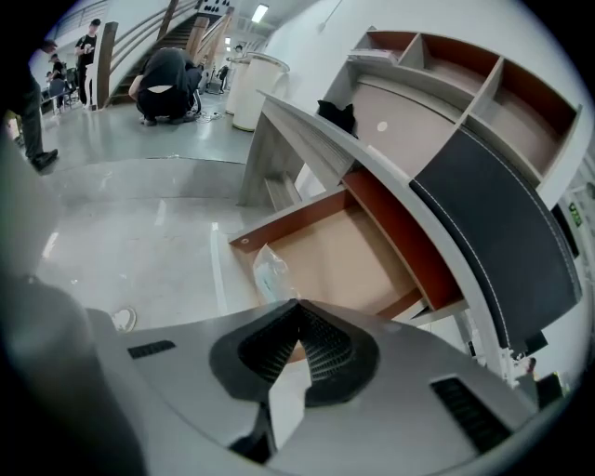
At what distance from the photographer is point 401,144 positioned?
43.6 centimetres

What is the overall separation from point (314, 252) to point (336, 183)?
11.7 cm

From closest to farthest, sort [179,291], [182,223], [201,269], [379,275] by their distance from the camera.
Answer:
[379,275] < [179,291] < [201,269] < [182,223]

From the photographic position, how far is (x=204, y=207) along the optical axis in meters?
0.819

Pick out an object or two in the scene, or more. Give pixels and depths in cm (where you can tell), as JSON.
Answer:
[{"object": "drawer", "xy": [335, 256], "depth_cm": 21.9}, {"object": "small clear packet", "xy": [269, 269]}]

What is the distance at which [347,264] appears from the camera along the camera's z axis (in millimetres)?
210

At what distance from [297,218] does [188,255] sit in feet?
2.259

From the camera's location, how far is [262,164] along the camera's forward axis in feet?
2.475

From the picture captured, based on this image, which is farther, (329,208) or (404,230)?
(329,208)

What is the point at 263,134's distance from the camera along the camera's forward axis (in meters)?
0.610

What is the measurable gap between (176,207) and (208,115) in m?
1.259

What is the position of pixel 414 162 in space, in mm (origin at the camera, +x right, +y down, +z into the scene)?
(429, -267, 410)

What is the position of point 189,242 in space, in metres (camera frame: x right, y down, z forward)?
(-0.593, 0.048, 0.640)

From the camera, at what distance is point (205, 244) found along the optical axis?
2.218 feet

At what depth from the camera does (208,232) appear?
0.729 metres

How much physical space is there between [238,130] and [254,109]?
27.3 centimetres

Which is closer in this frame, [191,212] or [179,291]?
[179,291]

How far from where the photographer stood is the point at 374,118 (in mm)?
504
